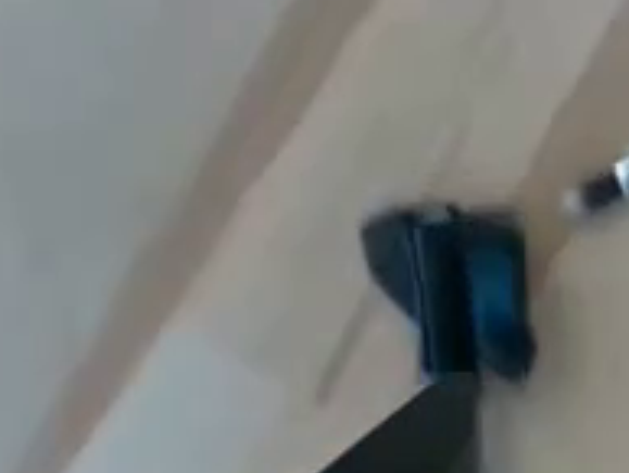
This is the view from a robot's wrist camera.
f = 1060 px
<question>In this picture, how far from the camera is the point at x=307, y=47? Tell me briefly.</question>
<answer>About 15.4 cm from the camera.</answer>
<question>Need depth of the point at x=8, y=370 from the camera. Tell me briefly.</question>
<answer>The point at x=8, y=370 sits about 16.1 cm away.</answer>
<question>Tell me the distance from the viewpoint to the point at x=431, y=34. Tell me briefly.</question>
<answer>It's about 15.3 cm away.</answer>
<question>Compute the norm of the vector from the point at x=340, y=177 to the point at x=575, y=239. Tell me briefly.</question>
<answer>It comes to 3.6 cm.</answer>
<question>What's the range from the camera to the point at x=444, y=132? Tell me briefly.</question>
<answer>Roughly 15.3 cm from the viewpoint.</answer>
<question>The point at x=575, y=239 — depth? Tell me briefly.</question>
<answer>I'd estimate 15.3 cm.</answer>
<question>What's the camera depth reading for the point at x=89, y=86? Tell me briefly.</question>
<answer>Roughly 15.7 cm.</answer>
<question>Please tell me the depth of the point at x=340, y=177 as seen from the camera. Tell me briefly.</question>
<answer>15.5 cm, roughly.</answer>
